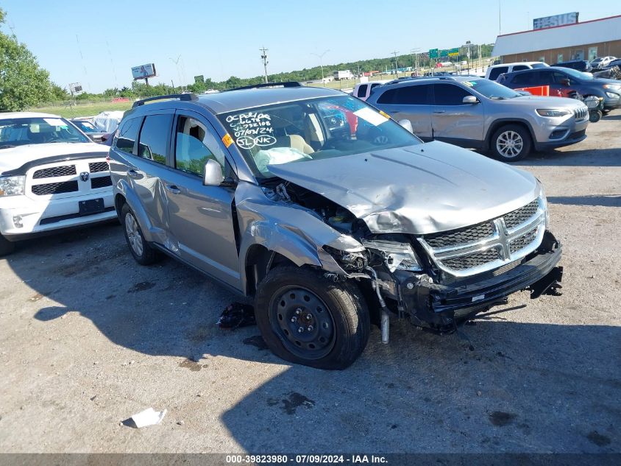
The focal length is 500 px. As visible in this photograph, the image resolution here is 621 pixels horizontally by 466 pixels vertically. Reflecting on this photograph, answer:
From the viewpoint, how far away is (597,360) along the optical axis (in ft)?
11.2

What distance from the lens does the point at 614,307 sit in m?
4.09

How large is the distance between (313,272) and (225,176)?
1219 mm

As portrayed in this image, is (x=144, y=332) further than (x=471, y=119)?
No

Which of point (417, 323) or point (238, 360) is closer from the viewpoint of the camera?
point (417, 323)

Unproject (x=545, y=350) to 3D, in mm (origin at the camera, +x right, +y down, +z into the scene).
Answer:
(1679, 836, 3599)

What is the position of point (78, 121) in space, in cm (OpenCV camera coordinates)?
(-798, -382, 1731)

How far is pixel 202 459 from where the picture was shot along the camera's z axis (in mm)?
2896

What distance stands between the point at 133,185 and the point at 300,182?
2.92 m

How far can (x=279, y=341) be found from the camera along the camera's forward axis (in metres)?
3.73

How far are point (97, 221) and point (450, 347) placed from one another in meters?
5.64

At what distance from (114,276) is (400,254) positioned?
420 centimetres

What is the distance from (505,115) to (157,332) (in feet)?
28.2

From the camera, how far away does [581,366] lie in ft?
11.0

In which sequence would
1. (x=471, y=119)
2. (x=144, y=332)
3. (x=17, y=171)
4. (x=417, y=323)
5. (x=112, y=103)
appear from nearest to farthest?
(x=417, y=323)
(x=144, y=332)
(x=17, y=171)
(x=471, y=119)
(x=112, y=103)

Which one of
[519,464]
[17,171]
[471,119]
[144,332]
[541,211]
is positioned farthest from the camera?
[471,119]

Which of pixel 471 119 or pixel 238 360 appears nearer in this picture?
pixel 238 360

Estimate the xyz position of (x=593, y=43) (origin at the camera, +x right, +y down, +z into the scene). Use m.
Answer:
(29.05, -19.42, 51.74)

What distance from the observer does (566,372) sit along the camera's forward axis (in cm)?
332

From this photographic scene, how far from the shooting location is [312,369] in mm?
3627

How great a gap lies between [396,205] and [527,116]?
8296 mm

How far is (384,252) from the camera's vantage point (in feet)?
10.2

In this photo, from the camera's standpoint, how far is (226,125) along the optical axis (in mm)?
4164
